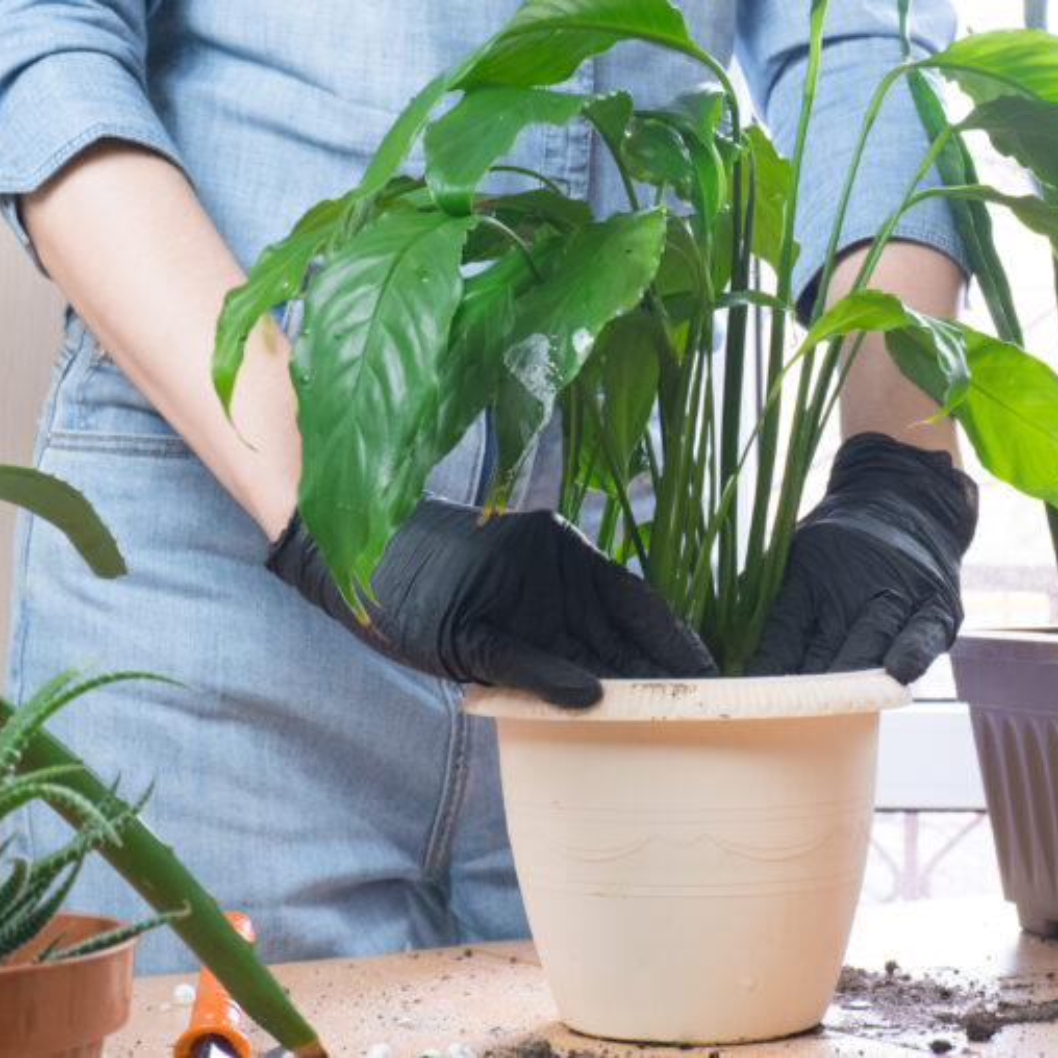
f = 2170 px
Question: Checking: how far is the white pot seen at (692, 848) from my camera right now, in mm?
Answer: 834 millimeters

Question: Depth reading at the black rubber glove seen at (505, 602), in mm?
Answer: 869 millimeters

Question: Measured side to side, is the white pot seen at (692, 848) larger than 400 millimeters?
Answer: No

